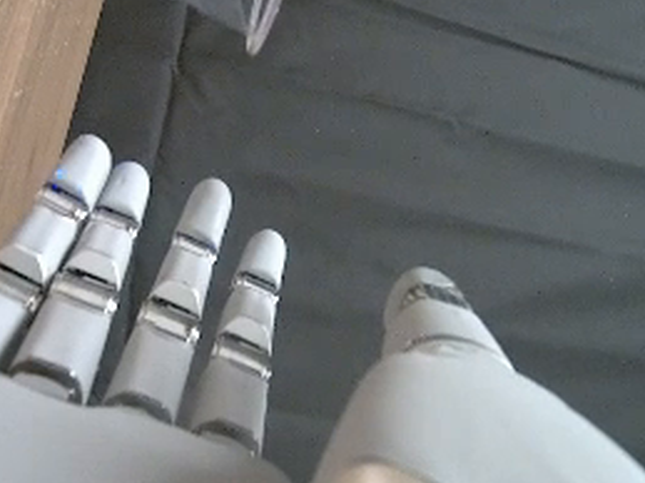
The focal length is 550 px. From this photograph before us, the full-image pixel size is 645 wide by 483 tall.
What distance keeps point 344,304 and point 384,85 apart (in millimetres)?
206

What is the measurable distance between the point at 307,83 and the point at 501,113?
0.20 meters

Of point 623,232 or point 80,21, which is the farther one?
point 623,232

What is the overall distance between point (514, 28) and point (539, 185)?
0.496ft

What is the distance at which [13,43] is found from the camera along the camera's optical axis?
0.30 metres

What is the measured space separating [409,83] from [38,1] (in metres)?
0.37

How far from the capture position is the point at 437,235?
0.60 m

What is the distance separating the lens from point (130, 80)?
0.51m

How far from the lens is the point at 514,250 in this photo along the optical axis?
0.63 m

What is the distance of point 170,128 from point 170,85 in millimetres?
38

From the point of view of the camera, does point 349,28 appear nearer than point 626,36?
Yes

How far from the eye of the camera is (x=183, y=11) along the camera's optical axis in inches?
20.88

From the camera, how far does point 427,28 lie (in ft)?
1.99

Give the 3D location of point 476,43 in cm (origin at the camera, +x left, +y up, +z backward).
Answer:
(-14.6, 18.3, -62.4)

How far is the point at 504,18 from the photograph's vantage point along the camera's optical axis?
0.64 meters

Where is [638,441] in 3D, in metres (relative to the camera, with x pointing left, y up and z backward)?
(-0.325, -0.201, -0.668)

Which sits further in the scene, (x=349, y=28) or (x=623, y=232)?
(x=623, y=232)

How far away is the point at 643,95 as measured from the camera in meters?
0.68

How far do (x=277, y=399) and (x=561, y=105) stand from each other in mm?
406

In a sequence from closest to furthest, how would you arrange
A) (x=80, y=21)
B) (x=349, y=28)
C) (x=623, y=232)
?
(x=80, y=21), (x=349, y=28), (x=623, y=232)

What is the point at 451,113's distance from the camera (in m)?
0.61

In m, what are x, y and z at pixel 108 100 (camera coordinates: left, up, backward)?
(0.206, 0.124, -0.504)

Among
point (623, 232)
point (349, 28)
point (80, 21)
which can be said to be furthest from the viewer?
point (623, 232)
